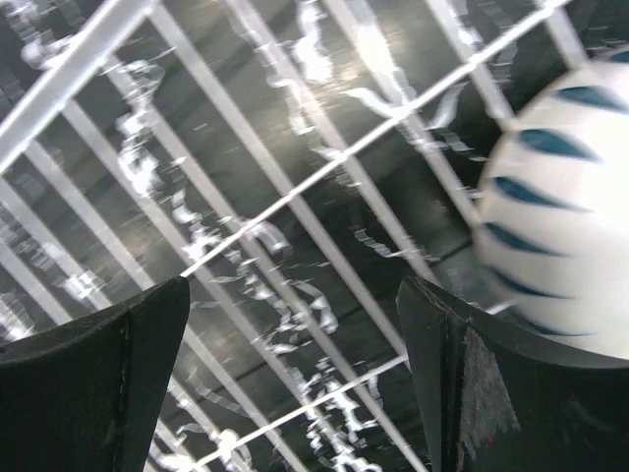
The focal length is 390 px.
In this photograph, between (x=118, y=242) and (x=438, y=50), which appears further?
(x=118, y=242)

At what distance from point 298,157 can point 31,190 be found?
0.16m

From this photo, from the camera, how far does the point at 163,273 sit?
0.22 m

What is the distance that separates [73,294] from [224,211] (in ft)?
0.38

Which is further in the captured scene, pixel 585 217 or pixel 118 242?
pixel 118 242

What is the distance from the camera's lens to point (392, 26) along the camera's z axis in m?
0.17

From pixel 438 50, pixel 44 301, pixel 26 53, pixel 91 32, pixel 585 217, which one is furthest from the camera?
pixel 44 301

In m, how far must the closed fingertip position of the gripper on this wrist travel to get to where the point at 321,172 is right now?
0.07

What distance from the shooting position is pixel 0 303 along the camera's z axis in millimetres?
246

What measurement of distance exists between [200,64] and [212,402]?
0.20 meters

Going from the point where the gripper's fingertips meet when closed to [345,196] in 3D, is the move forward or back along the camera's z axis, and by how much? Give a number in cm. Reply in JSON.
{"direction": "forward", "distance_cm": 4.3}

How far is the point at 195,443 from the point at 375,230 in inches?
7.58

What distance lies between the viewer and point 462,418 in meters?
0.09

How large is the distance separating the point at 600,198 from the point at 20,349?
13.6 cm

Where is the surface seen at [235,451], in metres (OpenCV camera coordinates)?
(-0.053, 0.142, 0.256)

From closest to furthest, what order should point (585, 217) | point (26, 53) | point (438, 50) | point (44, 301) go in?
point (585, 217)
point (438, 50)
point (26, 53)
point (44, 301)

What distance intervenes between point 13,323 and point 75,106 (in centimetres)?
15.2

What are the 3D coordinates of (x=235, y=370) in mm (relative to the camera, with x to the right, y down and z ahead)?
(-49, 80, 236)

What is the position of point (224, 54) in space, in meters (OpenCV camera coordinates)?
(-0.042, -0.087, 0.180)

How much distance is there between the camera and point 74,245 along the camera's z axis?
225 millimetres

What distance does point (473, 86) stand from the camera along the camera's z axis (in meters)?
0.17

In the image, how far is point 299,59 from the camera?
176mm

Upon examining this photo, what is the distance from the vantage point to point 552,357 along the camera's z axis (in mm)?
68

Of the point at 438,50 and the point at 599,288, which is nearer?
the point at 599,288

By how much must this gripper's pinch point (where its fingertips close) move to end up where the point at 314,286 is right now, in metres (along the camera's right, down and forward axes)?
(0.008, 0.009, 0.061)

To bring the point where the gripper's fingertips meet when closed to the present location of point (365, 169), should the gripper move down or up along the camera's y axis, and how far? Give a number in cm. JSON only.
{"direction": "up", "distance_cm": 5.1}

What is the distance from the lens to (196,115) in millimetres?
191
